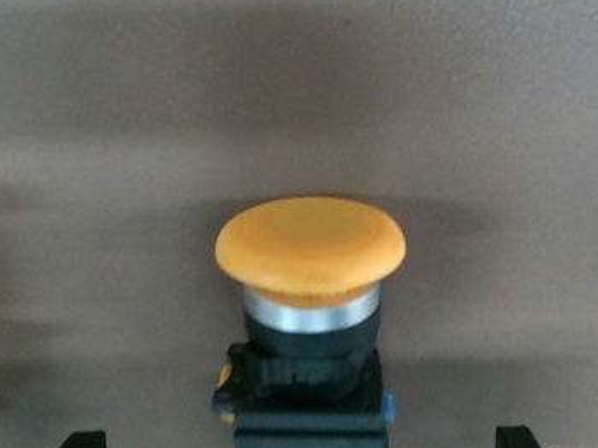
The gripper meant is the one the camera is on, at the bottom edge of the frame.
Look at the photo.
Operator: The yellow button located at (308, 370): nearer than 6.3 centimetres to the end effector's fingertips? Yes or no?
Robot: yes
